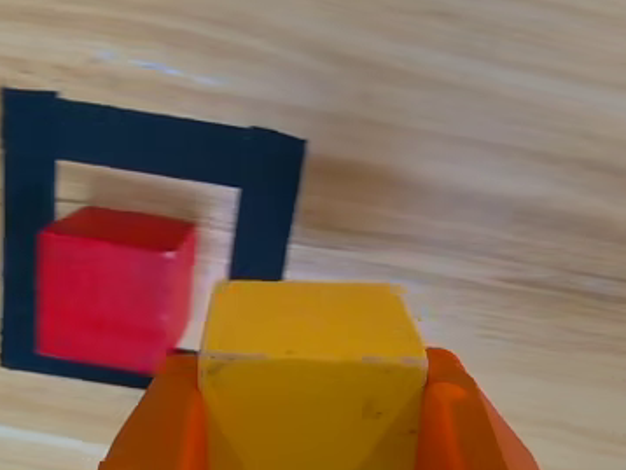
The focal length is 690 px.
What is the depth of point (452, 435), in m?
0.112
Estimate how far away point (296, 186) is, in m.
0.229
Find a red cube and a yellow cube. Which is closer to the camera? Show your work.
Red cube: at (112, 268), depth ≈ 20.3 cm
Yellow cube: at (310, 366), depth ≈ 12.4 cm
Compare the depths: 12.4 < 20.3
Answer: yellow cube
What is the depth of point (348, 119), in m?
0.220
